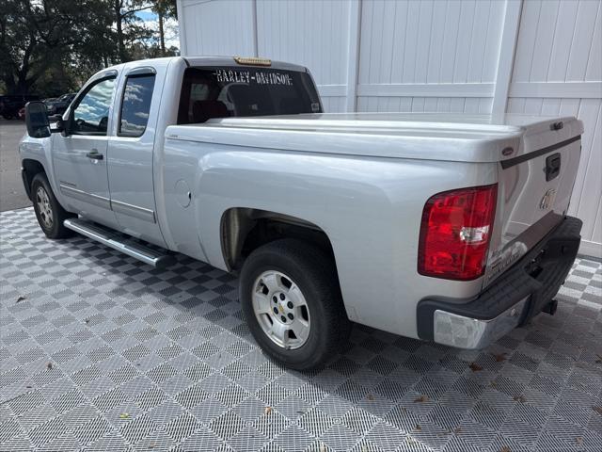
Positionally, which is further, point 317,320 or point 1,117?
point 1,117

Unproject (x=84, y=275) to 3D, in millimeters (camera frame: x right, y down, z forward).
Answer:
(-2230, 508, 4371)

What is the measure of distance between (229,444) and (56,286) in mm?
2772

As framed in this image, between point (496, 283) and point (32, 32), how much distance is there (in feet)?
123

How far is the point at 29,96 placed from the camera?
93.3ft

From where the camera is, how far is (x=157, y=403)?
2.56m

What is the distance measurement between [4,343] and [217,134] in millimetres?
2269

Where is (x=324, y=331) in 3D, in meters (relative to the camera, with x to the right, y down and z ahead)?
(0.14, 0.62, 2.50)

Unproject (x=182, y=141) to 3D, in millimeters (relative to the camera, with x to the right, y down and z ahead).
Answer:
(-835, -595, 3006)

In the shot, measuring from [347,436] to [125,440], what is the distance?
1200mm

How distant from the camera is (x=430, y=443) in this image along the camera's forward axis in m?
2.26

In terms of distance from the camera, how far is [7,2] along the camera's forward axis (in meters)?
28.7

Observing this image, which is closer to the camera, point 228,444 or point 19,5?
point 228,444

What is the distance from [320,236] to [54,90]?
41752 millimetres

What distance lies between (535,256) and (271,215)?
1.63 metres

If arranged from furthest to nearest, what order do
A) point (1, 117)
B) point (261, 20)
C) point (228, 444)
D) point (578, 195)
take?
point (1, 117) → point (261, 20) → point (578, 195) → point (228, 444)

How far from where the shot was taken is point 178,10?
29.6 feet

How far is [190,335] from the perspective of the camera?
3277 millimetres

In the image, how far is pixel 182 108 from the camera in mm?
3244

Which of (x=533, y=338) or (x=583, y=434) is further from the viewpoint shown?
(x=533, y=338)

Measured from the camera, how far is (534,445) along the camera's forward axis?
2244mm

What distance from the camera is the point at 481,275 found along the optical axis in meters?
2.00

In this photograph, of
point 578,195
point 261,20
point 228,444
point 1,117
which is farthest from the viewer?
point 1,117
